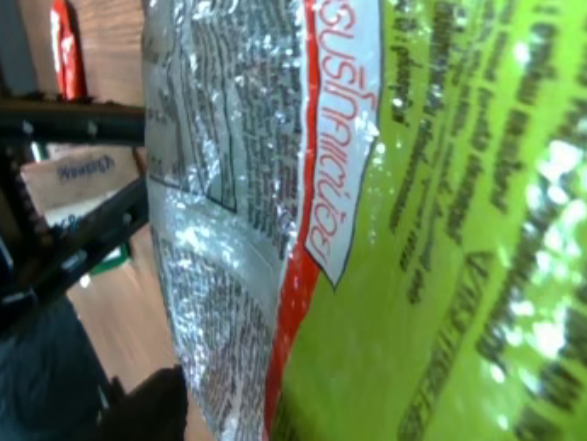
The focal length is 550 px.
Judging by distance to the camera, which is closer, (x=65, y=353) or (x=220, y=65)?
(x=220, y=65)

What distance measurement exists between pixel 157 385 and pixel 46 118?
8.5 cm

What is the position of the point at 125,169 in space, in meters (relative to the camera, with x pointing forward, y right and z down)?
(0.260, -0.078, -0.024)

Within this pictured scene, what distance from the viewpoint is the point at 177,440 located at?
3.63 inches

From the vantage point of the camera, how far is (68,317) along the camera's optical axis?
2.999ft

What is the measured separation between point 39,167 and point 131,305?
0.578 feet

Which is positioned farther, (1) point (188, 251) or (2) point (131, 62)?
(2) point (131, 62)

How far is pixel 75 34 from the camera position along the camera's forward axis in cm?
31.5

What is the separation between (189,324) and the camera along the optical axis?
0.13 metres

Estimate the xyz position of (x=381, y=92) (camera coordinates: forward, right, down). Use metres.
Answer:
(0.069, 0.011, -0.016)

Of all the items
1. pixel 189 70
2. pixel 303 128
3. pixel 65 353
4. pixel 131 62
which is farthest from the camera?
pixel 65 353

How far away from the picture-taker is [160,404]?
3.26 inches

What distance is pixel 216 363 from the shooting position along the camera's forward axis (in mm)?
124

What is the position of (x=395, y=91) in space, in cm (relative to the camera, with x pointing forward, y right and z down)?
(6.7, 1.3, -1.6)

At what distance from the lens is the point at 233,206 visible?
105 mm

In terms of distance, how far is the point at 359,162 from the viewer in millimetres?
75

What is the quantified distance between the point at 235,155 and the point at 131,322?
35.1cm

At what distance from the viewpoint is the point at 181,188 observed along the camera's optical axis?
0.383 ft

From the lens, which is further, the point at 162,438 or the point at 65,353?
the point at 65,353

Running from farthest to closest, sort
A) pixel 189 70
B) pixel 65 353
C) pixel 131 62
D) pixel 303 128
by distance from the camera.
1. pixel 65 353
2. pixel 131 62
3. pixel 189 70
4. pixel 303 128

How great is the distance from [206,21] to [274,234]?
0.04 meters

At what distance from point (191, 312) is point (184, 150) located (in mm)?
38
